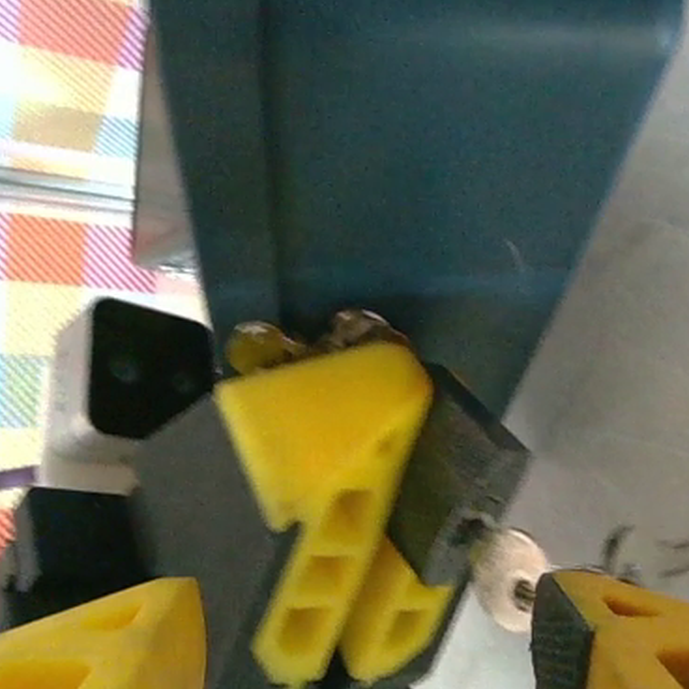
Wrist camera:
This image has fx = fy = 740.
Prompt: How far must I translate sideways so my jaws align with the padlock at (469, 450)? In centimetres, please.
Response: Right: 1.8 cm.

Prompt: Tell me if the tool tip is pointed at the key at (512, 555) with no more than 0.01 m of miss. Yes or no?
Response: No.

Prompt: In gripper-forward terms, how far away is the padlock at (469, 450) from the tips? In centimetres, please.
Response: 3.8 cm.

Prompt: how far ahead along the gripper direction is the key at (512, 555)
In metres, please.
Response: 0.025 m.

